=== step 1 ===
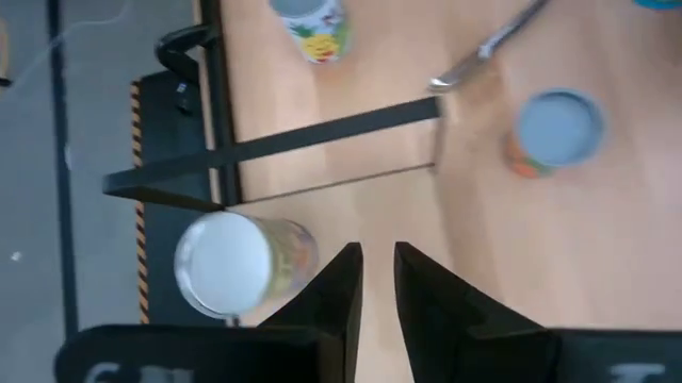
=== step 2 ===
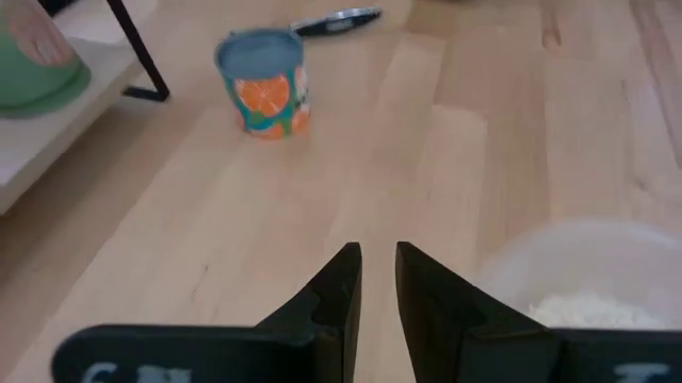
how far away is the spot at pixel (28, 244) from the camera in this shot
8.9in
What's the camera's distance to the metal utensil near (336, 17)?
13.6in
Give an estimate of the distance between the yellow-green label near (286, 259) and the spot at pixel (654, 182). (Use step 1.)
12.6in
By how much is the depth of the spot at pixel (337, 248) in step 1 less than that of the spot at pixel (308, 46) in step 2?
1.9in
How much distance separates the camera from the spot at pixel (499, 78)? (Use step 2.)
12.5in
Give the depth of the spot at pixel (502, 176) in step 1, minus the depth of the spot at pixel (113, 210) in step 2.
3.3in
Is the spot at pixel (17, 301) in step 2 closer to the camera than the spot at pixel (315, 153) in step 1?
yes
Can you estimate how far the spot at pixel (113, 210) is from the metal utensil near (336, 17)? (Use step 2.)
10.5in
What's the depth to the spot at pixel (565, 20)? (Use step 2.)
14.5in
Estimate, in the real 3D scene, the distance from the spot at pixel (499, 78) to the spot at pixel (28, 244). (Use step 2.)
15.4in
